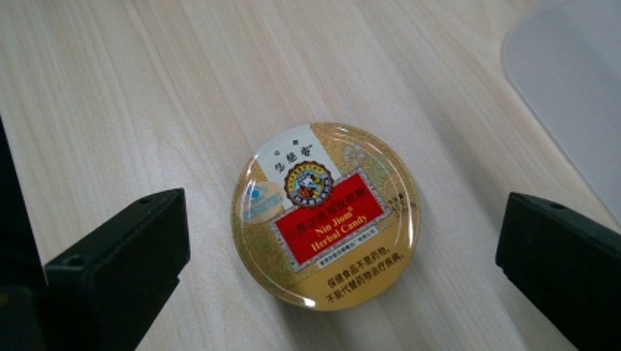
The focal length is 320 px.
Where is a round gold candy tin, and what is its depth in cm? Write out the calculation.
Position in the image: (324, 221)
Edge pixels: (232, 216), (418, 216)
Apparent span = 418 - 232 = 186 px
Real span: about 6.8 cm
Depth = focal length * real span / apparent span = 320 * 6.8 / 186 = 11.7 cm
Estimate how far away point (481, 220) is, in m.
0.137
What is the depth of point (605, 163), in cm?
14.0
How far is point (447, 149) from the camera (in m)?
0.145
